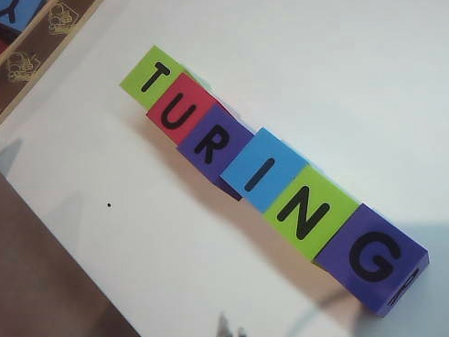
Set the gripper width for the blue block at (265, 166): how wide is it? 4.9 cm
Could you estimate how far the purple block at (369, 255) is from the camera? 26.2 cm
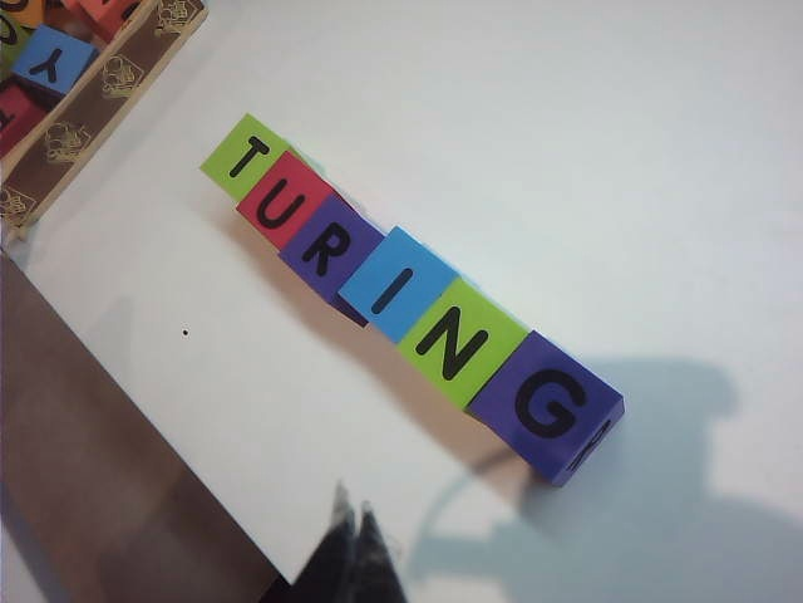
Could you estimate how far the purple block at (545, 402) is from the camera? 26.2 cm
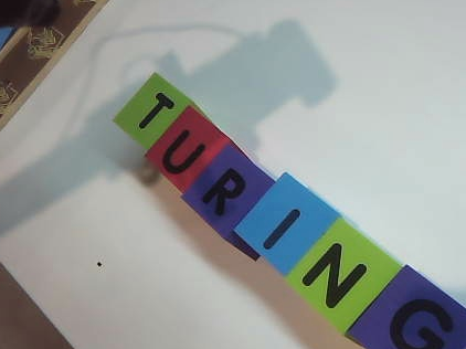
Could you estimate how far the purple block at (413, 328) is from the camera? 26.2 cm
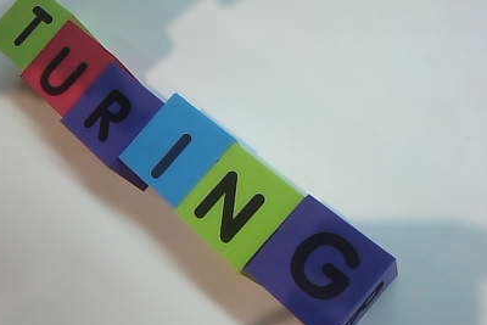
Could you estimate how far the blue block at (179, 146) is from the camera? 30.9 cm
